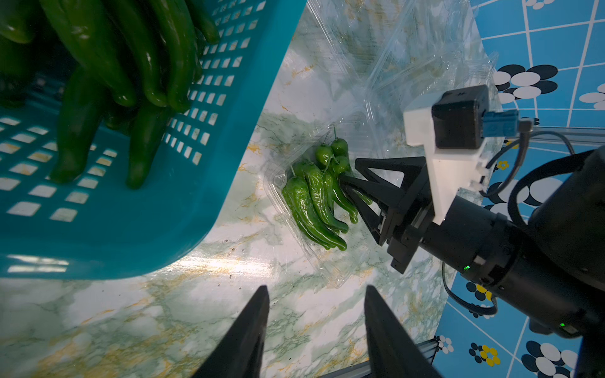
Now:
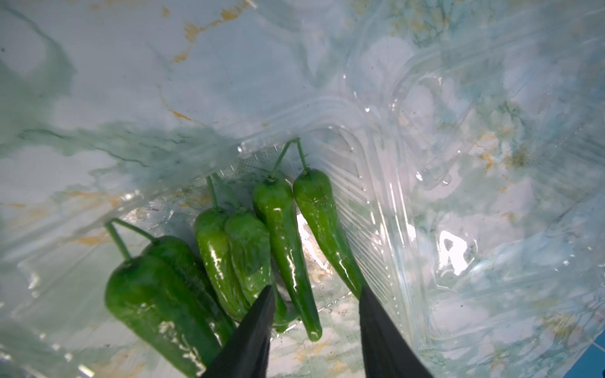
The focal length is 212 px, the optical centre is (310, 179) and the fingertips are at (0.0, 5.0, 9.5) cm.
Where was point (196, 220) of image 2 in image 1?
[292, 165]
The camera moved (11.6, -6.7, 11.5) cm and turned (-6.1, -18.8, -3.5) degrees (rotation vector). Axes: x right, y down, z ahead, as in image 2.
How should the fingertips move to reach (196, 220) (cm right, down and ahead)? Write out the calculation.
In image 1: (292, 165)
Lens distortion: small
With the camera's turn undone = (292, 165) rotated by (6.1, 18.8, 3.5) degrees = (365, 142)
Disparity in x = 365 − 196 = 169 px
Pixels from centre = 365 − 310 = 55 px
Depth = (focal length × move right − pixels from centre × move ahead) ÷ disparity = (212 × 11.6 − 55 × 11.5) ÷ 169 = (2459.2 − 632.5) ÷ 169 = 1826.7 ÷ 169 = 10.8 cm
Right of the camera = (x − centre x) × depth ÷ focal length = (196 − 310) × 10.8 ÷ 212 = -5.8 cm
Down from the camera = (y − centre y) × depth ÷ focal length = (220 − 179) × 10.8 ÷ 212 = 2.1 cm
From the fingertips = (right, down, depth) − fingertips = (-5.8, 2.1, 10.8) − (0.0, 5.0, 9.5) = (-5.8, -2.9, 1.3) cm
Would closing now pinch that exact spot? no
